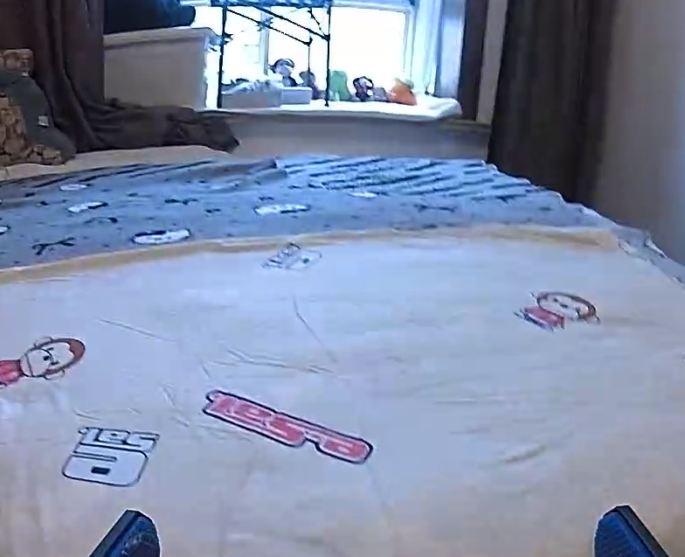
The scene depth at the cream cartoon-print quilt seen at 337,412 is 41.5 cm.
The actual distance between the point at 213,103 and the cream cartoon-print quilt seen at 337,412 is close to 176.8 cm.
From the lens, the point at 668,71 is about 155.3 cm away.
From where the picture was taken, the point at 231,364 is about 48.0 cm away.
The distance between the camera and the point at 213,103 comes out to 192.8 cm.
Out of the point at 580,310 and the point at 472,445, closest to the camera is the point at 472,445.
